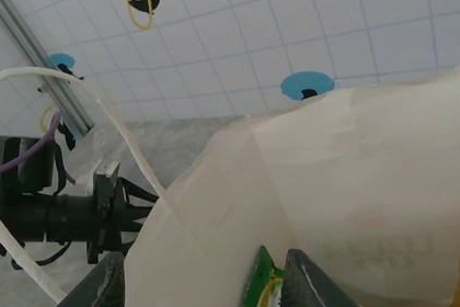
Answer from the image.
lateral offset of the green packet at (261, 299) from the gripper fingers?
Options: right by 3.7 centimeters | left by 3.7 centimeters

right by 3.7 centimeters

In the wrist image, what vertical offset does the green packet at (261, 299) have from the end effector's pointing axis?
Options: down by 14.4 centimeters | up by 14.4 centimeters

down by 14.4 centimeters

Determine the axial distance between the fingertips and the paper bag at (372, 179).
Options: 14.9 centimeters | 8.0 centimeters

14.9 centimeters

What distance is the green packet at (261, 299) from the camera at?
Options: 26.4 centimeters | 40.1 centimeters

26.4 centimeters

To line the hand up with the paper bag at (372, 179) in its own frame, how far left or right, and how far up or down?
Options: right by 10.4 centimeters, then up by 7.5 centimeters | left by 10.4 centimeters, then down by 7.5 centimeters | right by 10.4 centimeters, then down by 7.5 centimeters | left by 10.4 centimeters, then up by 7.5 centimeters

right by 10.4 centimeters, then down by 7.5 centimeters

